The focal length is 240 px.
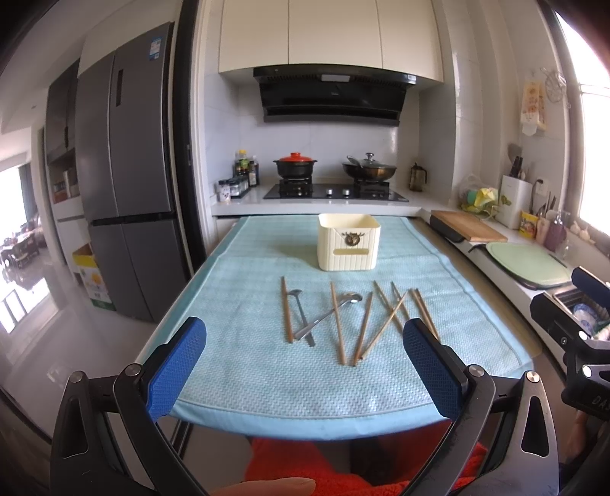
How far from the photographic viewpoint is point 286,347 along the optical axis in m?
0.398

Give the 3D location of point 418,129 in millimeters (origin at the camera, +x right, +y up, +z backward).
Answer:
(820, 879, -1374)

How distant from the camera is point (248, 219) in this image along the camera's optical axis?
1.045m

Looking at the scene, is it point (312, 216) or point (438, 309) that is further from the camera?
point (312, 216)

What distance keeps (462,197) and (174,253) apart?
1.564m

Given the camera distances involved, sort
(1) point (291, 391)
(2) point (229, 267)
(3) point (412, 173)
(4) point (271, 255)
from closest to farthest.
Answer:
(1) point (291, 391), (2) point (229, 267), (4) point (271, 255), (3) point (412, 173)

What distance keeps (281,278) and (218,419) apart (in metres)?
0.395

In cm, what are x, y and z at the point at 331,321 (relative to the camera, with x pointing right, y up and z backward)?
(5.7, -14.0, -46.5)

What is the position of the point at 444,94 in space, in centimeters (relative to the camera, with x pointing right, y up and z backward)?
(81.2, 91.2, -94.3)

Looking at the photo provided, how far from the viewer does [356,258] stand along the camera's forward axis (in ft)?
2.049

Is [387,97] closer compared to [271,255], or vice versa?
[271,255]

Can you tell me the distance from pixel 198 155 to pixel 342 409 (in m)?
1.054

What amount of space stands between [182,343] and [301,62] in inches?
52.22

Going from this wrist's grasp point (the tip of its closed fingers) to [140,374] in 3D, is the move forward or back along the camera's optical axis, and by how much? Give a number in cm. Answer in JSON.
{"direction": "back", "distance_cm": 6.9}

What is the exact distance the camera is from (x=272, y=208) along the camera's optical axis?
1.075 meters

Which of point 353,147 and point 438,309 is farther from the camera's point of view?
point 353,147

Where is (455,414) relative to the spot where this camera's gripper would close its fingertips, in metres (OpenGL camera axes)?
(0.054, -0.022, 0.076)

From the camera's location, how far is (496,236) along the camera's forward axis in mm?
662

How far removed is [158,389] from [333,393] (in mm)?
308

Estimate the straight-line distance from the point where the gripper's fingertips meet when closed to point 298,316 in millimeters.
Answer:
364

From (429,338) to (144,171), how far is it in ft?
4.246

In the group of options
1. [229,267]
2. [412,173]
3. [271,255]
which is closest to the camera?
[229,267]

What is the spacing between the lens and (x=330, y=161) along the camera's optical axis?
4.992 ft

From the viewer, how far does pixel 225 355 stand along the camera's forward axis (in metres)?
0.379

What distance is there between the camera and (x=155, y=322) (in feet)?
4.526

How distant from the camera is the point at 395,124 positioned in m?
1.297

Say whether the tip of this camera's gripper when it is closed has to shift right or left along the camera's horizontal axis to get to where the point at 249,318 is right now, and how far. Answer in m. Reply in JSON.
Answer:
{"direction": "left", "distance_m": 0.113}
